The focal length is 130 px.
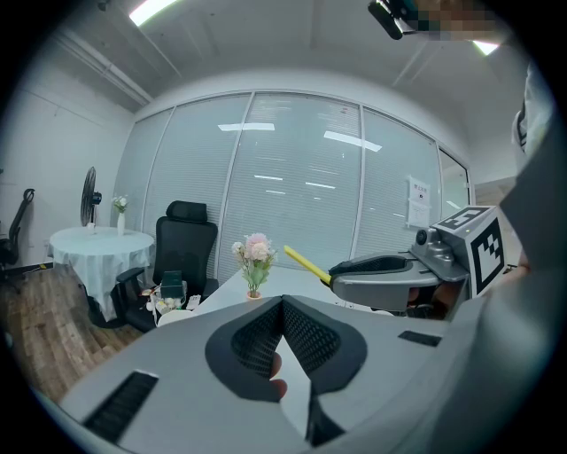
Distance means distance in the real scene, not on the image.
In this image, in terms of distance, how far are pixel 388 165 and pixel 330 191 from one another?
67.6 centimetres

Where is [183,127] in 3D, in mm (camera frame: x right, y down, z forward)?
(-1134, -1131, 1097)

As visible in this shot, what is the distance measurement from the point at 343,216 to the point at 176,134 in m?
1.963

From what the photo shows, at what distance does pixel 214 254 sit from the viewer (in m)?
1.080

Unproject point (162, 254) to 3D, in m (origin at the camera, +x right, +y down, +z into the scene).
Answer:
(-0.984, 0.221, 0.858)

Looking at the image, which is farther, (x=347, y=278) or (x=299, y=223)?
(x=299, y=223)

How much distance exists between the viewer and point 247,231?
3.483 feet

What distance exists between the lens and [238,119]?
105.4 cm

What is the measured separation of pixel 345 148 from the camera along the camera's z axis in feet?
3.306

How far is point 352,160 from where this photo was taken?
1.007 metres

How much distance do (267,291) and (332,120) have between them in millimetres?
1467

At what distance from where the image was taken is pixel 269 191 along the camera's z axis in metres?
1.046

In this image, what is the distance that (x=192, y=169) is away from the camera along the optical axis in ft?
3.583

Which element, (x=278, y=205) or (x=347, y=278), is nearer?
(x=347, y=278)

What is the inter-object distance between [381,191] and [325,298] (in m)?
1.008

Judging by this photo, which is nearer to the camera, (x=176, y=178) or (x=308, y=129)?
(x=308, y=129)

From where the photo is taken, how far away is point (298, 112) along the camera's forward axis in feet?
3.354
